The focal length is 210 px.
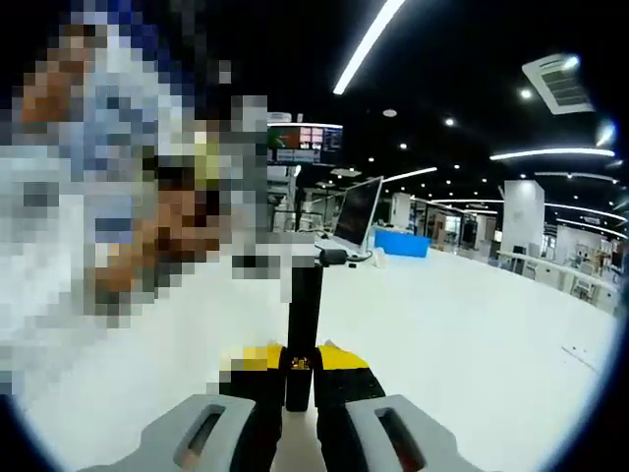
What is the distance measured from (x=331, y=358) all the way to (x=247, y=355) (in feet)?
0.132

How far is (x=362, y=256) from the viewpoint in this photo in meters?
0.608

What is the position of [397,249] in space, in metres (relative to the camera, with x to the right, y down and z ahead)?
(0.390, 0.008, 0.807)

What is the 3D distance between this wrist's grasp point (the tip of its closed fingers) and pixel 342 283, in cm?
29.0

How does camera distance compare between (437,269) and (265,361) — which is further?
(437,269)

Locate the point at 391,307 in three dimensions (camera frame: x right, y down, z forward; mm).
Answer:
(141, 97, 304)

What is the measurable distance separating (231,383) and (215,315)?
19.6cm

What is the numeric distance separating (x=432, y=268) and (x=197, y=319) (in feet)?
2.212

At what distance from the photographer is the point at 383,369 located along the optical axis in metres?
0.161

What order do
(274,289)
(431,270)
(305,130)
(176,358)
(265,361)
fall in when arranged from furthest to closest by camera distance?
(305,130), (431,270), (274,289), (176,358), (265,361)

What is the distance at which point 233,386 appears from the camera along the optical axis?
0.208 feet

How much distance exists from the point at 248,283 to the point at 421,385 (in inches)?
12.58

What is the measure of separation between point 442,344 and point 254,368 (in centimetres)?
22.8

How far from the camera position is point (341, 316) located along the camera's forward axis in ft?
0.893

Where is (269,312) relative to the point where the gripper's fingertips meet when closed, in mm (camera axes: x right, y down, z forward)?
(-58, 33, 142)

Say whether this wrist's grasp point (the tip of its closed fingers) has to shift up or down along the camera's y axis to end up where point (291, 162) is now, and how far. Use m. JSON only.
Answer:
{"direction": "up", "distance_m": 0.698}

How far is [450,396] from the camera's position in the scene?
10.8cm

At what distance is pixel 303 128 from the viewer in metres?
1.398

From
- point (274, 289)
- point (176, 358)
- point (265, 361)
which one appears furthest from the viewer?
point (274, 289)

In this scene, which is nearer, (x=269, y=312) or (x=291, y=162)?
(x=269, y=312)

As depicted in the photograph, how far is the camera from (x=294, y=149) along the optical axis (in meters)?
1.452

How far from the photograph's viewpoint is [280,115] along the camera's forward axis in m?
2.066

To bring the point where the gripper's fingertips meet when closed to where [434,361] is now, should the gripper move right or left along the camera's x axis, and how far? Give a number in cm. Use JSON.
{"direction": "right", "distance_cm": 12.5}

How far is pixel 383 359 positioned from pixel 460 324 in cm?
16.4

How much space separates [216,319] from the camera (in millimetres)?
231

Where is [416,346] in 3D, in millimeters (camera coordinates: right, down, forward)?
(128, 113, 192)

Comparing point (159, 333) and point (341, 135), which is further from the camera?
point (341, 135)
